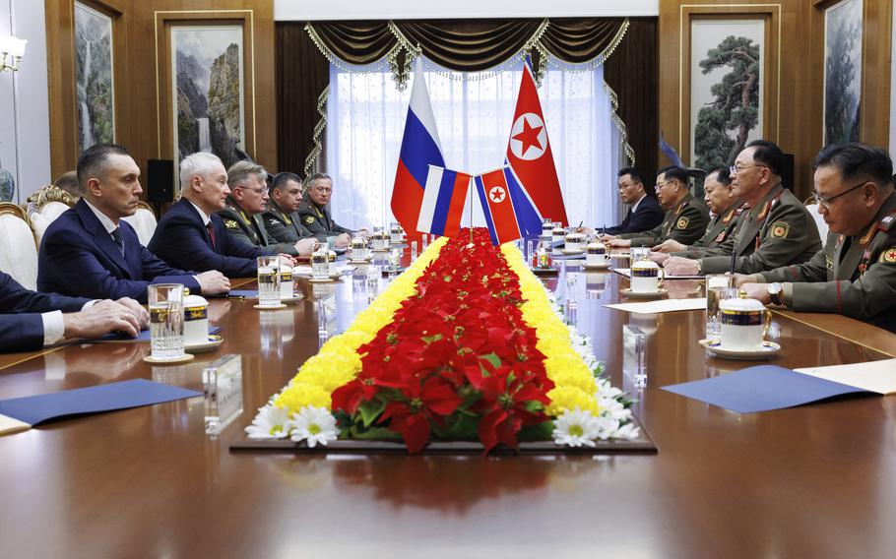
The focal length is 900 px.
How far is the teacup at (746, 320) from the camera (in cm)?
190.7
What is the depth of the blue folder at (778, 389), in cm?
156.3
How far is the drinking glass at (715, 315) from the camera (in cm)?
218.6
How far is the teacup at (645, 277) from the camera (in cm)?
312.3
